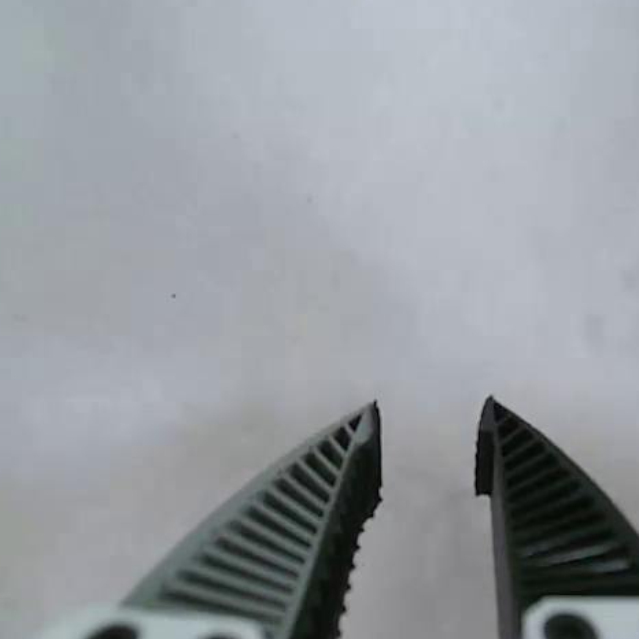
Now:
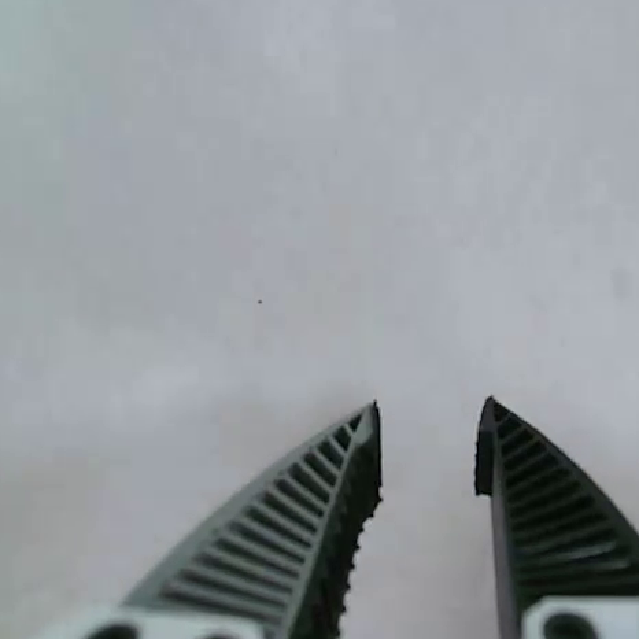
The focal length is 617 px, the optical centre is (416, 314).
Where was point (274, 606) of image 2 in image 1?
on the gripper
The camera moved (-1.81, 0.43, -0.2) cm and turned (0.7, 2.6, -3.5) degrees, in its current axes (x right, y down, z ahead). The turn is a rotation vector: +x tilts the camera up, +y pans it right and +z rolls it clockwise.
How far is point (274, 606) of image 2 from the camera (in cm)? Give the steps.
Match in image 1: it moves with the camera, so can't triangulate
Depth ≈ 8.6 cm
